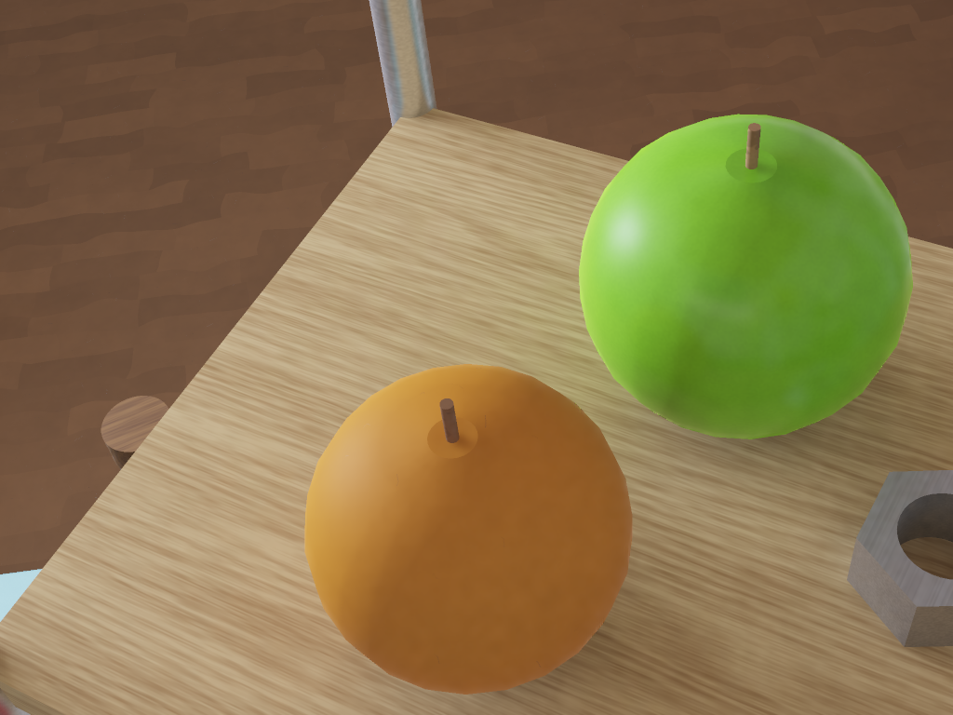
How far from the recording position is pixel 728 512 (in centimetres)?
30.3

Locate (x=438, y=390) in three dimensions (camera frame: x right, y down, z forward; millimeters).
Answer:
(-7, 6, 258)

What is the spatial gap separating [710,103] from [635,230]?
2.33 meters

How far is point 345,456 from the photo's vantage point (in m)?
0.26

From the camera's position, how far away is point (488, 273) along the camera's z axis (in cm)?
35.7

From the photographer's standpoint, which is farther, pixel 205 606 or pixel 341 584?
pixel 205 606

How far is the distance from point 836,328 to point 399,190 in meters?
0.15

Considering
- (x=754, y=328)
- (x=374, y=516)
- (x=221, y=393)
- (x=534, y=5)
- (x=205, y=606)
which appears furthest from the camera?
(x=534, y=5)

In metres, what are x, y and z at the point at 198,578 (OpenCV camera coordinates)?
(-0.062, 0.050, 0.305)

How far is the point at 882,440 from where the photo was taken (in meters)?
0.31

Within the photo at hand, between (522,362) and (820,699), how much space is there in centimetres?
10.9

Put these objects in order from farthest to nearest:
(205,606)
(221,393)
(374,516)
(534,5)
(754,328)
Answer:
(534,5), (221,393), (205,606), (754,328), (374,516)

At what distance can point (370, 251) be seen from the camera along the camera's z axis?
0.37 meters

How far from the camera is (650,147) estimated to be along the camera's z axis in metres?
0.30

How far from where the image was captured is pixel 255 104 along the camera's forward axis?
2.66 m

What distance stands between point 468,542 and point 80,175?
2477 millimetres

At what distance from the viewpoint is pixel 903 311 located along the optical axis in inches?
11.22

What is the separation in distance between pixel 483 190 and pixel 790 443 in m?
0.12

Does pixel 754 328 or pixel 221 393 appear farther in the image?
pixel 221 393

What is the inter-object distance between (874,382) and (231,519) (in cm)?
15.5

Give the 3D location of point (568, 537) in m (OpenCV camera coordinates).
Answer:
(0.017, 0.033, 0.245)

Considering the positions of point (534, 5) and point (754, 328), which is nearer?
point (754, 328)

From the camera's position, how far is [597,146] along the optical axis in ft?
8.16
